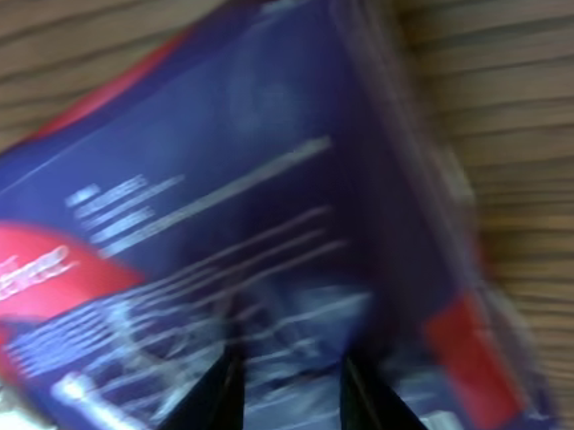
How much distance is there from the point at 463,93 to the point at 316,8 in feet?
0.198

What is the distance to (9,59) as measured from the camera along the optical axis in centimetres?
13.2

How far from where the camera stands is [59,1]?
123 mm

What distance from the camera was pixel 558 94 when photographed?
11.4 centimetres

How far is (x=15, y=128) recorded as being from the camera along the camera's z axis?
14.2 cm

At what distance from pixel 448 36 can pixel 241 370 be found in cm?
9.8

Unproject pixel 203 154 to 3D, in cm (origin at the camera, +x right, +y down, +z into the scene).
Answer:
(-1.6, -1.1, 8.2)

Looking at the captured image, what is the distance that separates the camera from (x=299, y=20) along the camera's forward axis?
0.075m

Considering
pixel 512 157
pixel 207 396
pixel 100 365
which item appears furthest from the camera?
pixel 512 157

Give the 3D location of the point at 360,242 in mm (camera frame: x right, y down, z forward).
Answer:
(14, 5, 85)

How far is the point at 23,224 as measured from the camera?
0.305ft

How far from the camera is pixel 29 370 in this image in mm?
105

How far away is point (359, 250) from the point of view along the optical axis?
85 millimetres

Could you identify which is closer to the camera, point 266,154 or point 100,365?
point 266,154

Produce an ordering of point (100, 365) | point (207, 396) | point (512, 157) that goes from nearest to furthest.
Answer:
point (207, 396), point (100, 365), point (512, 157)

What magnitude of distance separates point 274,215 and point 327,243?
12 mm

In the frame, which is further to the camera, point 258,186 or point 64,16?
point 64,16

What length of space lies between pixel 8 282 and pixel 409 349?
0.299 ft

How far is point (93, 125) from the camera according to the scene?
85 mm

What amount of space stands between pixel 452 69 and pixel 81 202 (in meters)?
0.098

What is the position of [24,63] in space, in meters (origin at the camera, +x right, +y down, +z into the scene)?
(-0.080, -0.047, 0.132)

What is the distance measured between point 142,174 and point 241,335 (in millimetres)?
39

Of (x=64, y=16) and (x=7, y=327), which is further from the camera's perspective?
(x=64, y=16)
